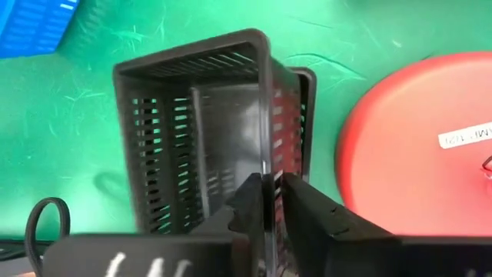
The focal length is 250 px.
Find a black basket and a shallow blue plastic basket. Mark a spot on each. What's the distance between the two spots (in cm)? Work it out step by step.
Black basket: at (209, 97), depth ≈ 18.1 cm
Shallow blue plastic basket: at (34, 19), depth ≈ 18.6 cm
Gap across the image ≈ 14.5 cm
Depth gap = 18.6 - 18.1 = 0.5 cm
Distance = √(gap across the image² + depth gap²) = √(14.5² + 0.5²) = 14.5 cm
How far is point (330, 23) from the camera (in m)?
0.18
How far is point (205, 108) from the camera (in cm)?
18.5
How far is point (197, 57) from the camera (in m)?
0.12
